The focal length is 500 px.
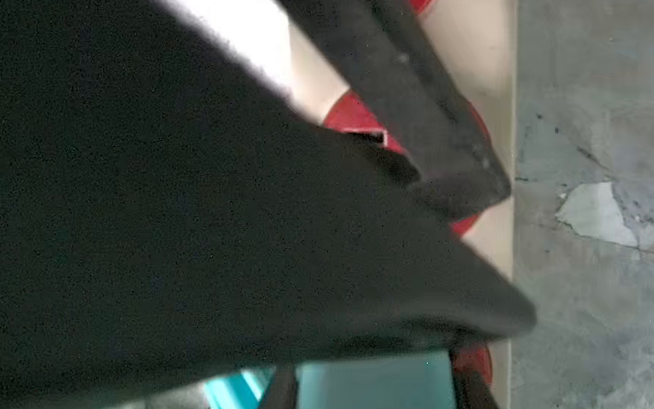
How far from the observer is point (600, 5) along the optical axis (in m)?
0.116

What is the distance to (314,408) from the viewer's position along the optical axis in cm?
8.4

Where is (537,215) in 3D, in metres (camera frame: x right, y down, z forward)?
(0.060, 0.002, 0.139)

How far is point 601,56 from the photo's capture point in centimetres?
12.0

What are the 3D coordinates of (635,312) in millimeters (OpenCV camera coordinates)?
(88, 28, 142)

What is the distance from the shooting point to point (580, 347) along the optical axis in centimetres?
14.9

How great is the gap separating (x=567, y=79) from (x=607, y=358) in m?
0.078

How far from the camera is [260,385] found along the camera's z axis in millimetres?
132

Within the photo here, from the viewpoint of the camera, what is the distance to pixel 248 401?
13.3cm

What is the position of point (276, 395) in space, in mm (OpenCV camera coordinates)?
(-8, 29, 93)

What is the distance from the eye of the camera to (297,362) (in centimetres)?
4.1

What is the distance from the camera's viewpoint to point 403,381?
86 mm

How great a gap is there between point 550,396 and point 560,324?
22 mm

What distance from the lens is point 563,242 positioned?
140mm
